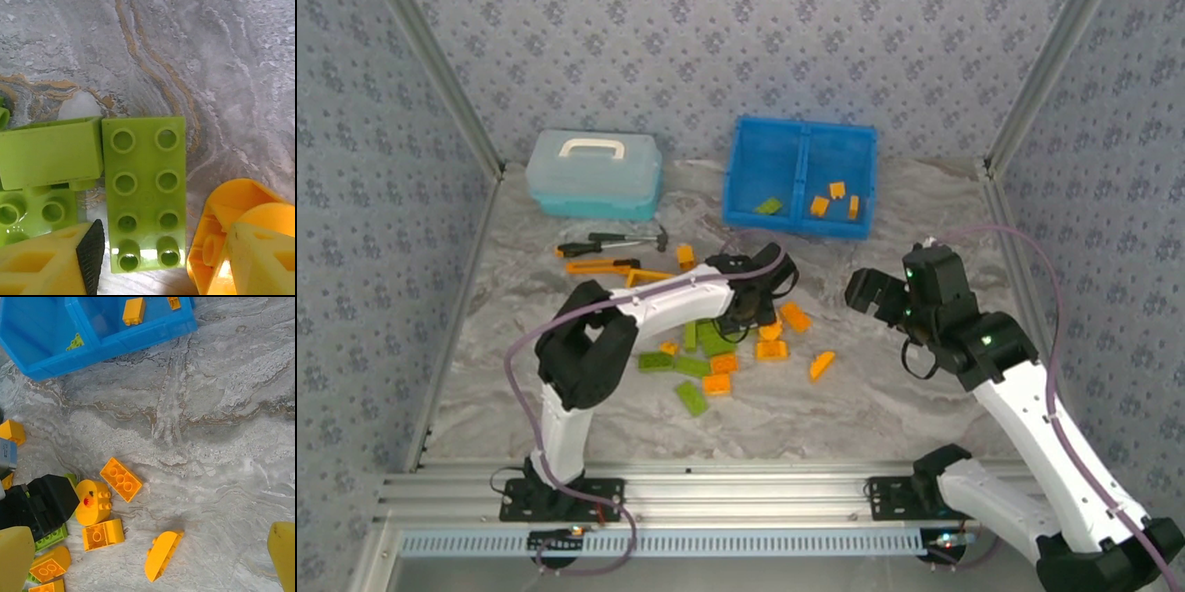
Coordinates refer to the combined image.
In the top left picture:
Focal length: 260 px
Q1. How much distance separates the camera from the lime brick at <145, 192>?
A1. About 10.0 cm from the camera.

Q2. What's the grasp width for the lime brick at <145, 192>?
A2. 3.1 cm

